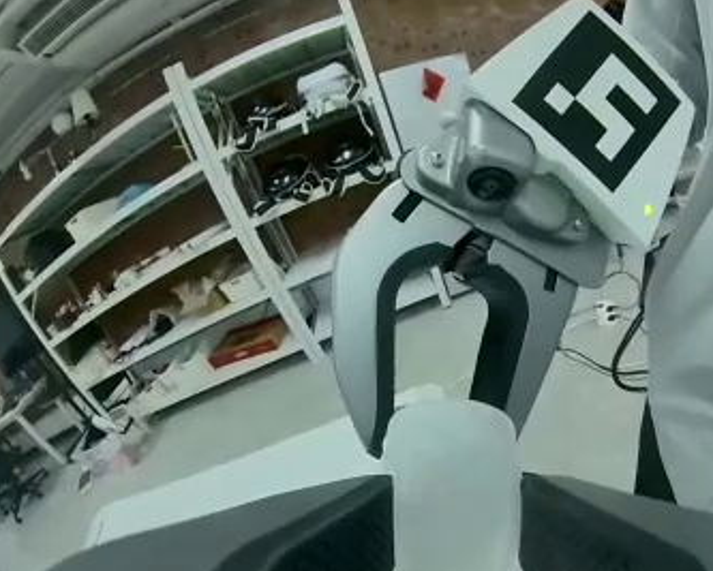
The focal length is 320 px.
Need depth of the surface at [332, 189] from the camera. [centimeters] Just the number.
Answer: 196.3
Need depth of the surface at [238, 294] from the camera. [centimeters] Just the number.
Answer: 224.9
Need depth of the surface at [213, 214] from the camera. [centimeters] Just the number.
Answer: 265.0
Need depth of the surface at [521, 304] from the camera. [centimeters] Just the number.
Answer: 14.4
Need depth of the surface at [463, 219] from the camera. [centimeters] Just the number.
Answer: 14.2
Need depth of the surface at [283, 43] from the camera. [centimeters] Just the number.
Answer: 170.3
